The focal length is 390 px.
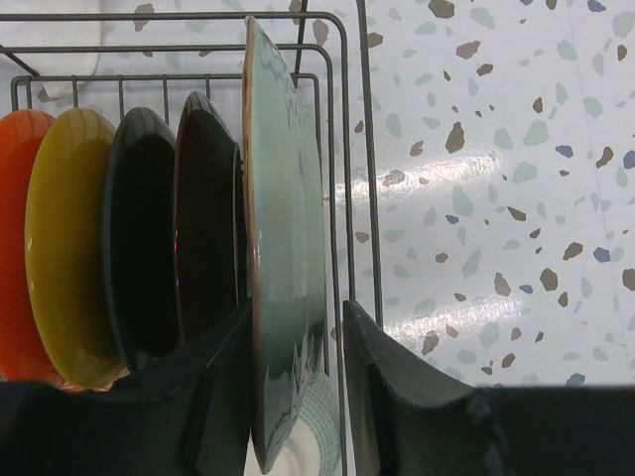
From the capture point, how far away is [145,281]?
16.6 cm

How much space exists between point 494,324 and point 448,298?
0.145ft

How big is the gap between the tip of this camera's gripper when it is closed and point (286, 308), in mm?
29

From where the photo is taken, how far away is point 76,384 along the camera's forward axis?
0.16 meters

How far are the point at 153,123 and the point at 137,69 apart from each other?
130 millimetres

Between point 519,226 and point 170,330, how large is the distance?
27.0 cm

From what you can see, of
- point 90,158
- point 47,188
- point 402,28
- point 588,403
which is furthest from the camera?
point 402,28

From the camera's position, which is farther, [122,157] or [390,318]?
[390,318]

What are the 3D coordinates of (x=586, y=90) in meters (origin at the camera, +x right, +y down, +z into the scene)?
(0.213, -0.122, 0.310)

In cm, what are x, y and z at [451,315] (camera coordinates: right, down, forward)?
(10.3, 6.0, 31.0)

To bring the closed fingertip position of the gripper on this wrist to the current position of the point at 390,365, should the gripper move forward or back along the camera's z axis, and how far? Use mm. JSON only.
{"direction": "back", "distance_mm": 66}

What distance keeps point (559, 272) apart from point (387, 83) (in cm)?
20.6

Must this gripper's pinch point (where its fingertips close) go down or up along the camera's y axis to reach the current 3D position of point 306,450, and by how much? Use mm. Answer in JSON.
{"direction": "down", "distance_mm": 104}

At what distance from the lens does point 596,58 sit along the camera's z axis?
30.9 cm

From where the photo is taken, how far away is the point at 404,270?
1.005ft

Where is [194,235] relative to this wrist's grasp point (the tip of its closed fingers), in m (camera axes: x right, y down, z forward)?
(-0.041, -0.027, 0.000)

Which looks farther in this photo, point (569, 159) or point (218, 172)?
point (569, 159)

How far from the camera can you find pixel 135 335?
0.531 feet

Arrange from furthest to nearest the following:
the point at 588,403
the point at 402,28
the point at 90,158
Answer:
the point at 402,28 > the point at 90,158 > the point at 588,403

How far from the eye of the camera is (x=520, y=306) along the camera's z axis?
1.028ft

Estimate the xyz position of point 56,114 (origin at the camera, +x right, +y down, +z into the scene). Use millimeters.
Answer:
(-199, -94, 284)

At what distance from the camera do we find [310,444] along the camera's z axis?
0.24 meters

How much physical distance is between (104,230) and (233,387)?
98mm

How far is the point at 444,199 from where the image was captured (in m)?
0.31

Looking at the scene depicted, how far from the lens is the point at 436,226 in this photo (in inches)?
12.06

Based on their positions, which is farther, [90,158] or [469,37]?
[469,37]

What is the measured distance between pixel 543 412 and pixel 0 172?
0.20 metres
